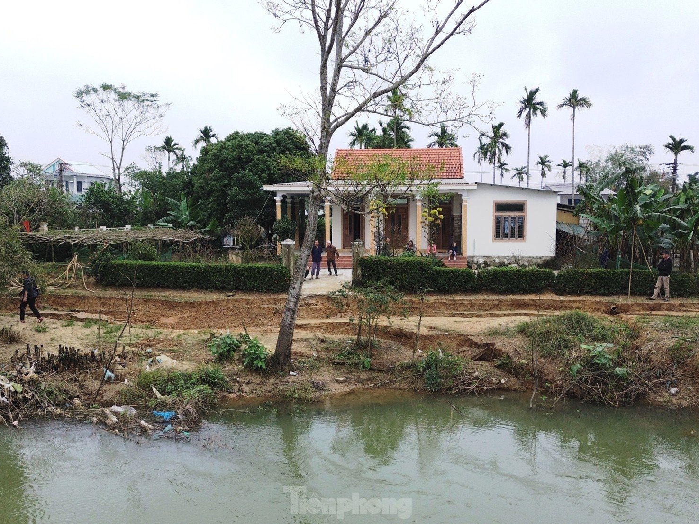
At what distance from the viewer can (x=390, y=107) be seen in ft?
37.3

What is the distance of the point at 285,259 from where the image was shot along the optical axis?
58.2 feet

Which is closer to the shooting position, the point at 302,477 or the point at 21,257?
the point at 302,477

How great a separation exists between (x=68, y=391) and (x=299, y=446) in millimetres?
4611

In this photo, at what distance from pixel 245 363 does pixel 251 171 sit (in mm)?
16354

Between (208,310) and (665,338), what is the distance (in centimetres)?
1118

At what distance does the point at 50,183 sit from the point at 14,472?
28.2 metres

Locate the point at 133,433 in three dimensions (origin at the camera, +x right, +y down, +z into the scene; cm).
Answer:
(-353, 280, 953)

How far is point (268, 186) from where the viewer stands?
77.6ft

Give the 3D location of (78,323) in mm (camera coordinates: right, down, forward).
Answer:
(-6921, 1566, 14894)

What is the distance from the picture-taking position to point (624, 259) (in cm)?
1828

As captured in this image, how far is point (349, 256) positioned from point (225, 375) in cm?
1242

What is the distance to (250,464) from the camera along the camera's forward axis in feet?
28.3

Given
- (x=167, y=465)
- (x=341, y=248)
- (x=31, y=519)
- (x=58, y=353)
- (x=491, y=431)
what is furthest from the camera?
(x=341, y=248)

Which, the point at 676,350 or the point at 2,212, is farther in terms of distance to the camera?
the point at 2,212

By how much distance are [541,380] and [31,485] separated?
9.14 m

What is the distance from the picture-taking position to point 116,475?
8186mm

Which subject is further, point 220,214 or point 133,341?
point 220,214

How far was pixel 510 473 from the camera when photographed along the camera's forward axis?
848 centimetres

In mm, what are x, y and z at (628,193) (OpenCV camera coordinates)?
(8137, -2001, 17086)

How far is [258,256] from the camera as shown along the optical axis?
71.6 ft

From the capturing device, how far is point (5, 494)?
25.4 ft

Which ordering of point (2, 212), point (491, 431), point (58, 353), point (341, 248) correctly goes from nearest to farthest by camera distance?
point (491, 431)
point (58, 353)
point (2, 212)
point (341, 248)
